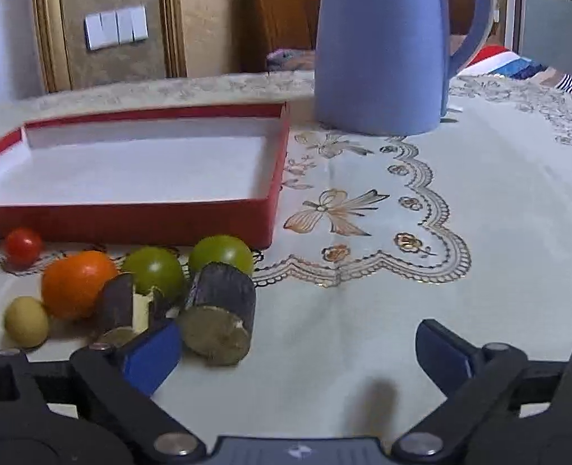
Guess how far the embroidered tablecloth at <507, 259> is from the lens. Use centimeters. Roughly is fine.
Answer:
24 centimeters
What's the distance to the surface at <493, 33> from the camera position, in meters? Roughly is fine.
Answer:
2.17 meters
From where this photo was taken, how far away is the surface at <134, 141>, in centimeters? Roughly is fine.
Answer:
42 centimeters
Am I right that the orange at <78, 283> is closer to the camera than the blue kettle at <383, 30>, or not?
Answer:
Yep
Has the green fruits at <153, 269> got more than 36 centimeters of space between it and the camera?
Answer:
Nope
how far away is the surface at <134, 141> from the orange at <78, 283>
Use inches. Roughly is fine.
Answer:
10 inches
